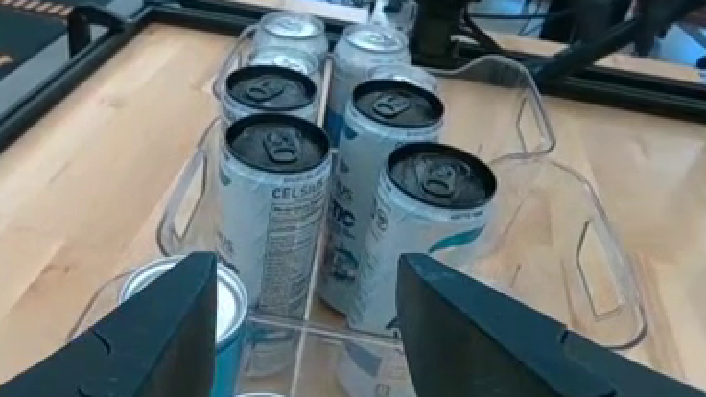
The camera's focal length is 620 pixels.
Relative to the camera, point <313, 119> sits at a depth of 34.9 cm.
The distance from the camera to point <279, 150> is 31.0 cm.
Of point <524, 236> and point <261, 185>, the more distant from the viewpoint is point <524, 236>.
